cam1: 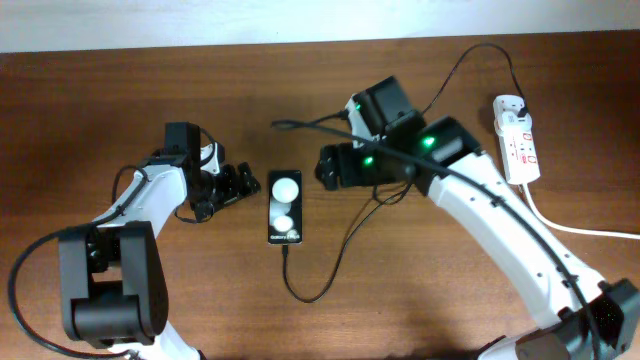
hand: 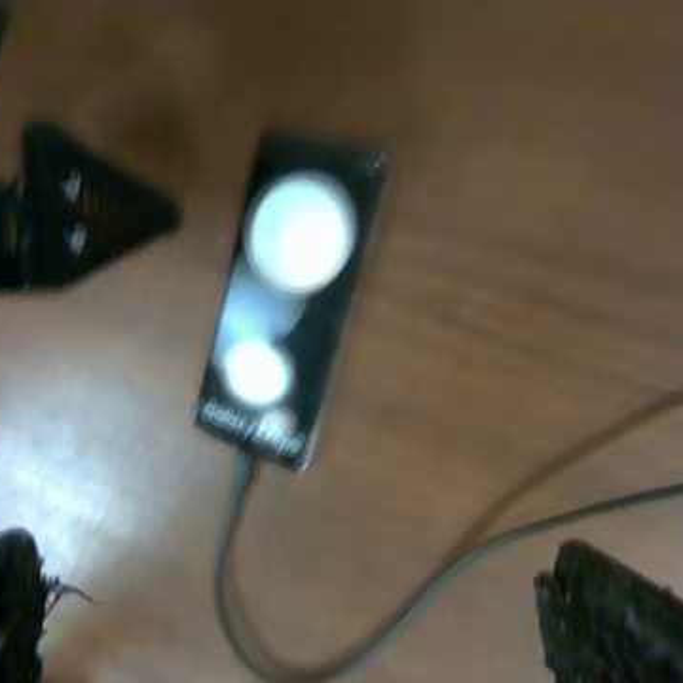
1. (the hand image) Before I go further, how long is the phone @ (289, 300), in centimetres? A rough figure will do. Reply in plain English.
About 16cm.
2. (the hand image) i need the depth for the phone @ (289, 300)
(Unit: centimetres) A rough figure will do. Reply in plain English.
The camera is 32cm from the phone @ (289, 300).
